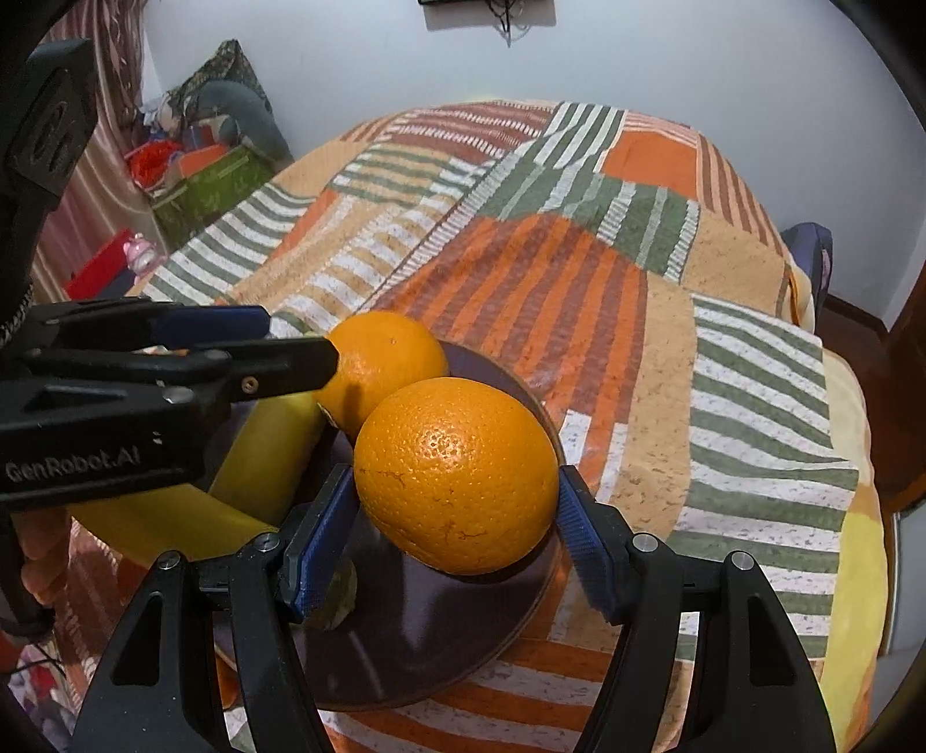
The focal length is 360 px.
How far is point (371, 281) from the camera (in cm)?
25.3
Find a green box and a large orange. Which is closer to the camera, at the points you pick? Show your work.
Green box: at (220, 186), depth ≈ 102.7 cm
Large orange: at (455, 466), depth ≈ 8.6 cm
Depths: 8.6 < 102.7
Closer to the camera: large orange
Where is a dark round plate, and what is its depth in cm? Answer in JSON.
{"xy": [422, 628], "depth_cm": 10.6}
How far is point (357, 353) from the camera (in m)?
0.149
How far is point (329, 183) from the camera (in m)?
0.359
